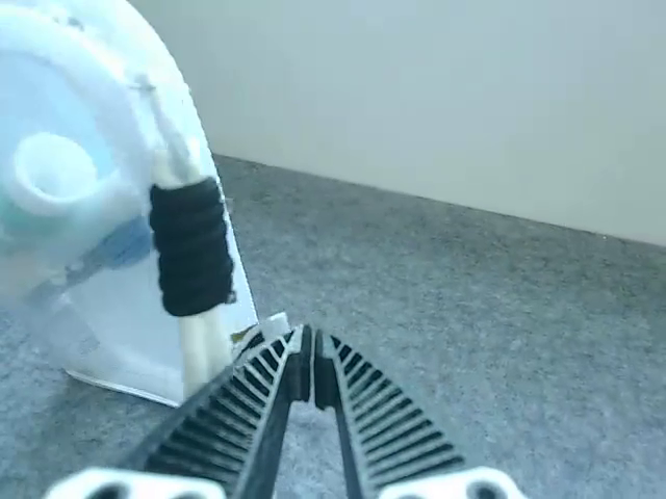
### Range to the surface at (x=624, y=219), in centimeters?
44.1 centimeters

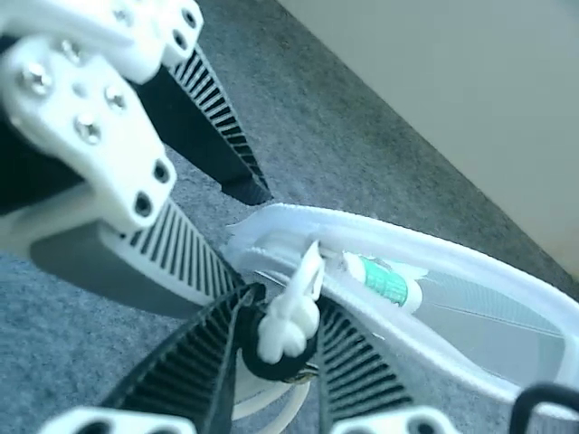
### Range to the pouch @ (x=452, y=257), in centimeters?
11.7 centimeters

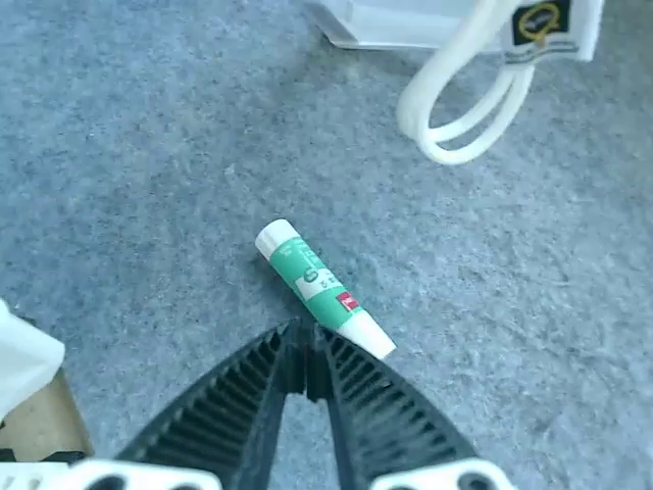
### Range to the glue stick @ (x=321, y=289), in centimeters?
20.6 centimeters

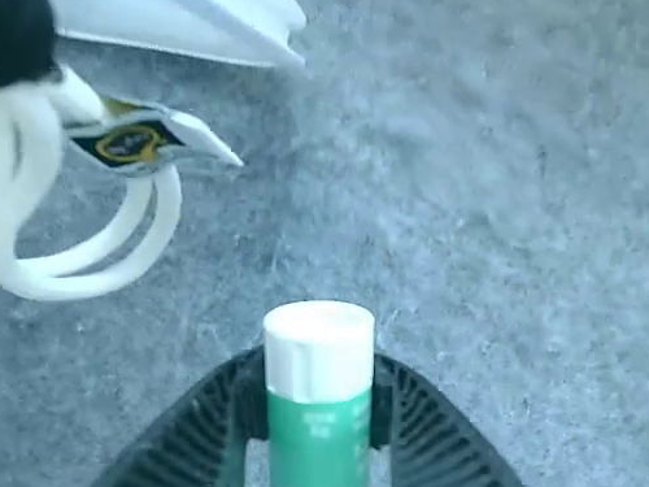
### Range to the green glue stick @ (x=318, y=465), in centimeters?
11.2 centimeters

